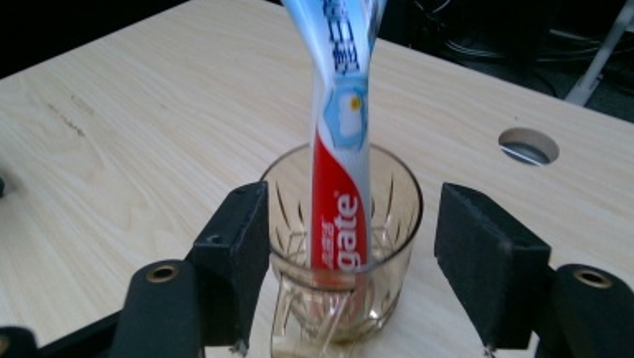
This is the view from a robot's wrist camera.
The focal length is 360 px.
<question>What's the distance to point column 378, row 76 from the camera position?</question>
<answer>0.403 m</answer>
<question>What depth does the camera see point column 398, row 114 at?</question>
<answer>0.358 m</answer>
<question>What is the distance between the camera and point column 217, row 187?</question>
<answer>0.309 m</answer>
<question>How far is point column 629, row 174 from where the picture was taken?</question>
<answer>0.287 m</answer>
